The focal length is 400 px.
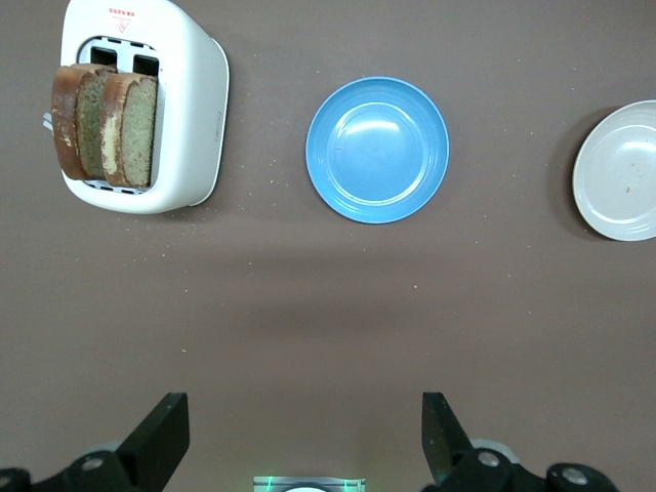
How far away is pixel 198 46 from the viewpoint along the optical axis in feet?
1.368

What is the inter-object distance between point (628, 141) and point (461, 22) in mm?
298

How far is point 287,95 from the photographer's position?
0.552m

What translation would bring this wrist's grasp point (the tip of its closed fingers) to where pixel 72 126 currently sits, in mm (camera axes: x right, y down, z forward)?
(-211, -168, 172)

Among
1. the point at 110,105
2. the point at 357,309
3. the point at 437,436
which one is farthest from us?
the point at 357,309

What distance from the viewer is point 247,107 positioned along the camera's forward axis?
55.5 centimetres

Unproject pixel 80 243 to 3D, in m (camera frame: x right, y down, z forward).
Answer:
(-0.377, -0.011, 0.591)

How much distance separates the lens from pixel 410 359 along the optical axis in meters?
0.647

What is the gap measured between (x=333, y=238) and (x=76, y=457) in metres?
0.580

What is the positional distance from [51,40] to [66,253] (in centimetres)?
29.5

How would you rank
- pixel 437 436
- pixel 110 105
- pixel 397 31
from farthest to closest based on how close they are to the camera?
pixel 397 31 → pixel 110 105 → pixel 437 436

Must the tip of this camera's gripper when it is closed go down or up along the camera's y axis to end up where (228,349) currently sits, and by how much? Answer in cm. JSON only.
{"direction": "down", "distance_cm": 9.5}

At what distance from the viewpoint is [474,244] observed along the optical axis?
60.6cm

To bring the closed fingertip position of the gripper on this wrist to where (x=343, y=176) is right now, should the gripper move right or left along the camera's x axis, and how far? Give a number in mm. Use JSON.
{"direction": "right", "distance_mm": 28}

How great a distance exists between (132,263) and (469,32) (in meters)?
0.589

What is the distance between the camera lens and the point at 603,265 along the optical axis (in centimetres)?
61.8

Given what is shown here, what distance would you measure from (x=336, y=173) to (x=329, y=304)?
0.202 meters

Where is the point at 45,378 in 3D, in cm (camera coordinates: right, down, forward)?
(-46.4, 20.8, 63.8)

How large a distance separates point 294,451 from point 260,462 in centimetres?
6.3

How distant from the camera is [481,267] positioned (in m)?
0.615

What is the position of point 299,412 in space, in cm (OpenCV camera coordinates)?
(-5.3, 27.1, 66.3)

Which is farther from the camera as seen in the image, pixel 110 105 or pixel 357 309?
pixel 357 309

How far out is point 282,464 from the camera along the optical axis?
26.97 inches

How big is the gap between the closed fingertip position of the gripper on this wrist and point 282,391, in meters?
0.523

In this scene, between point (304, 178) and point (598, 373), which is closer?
point (304, 178)

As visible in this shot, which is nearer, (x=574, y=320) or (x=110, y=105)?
(x=110, y=105)

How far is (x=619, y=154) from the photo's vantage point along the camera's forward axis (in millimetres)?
574
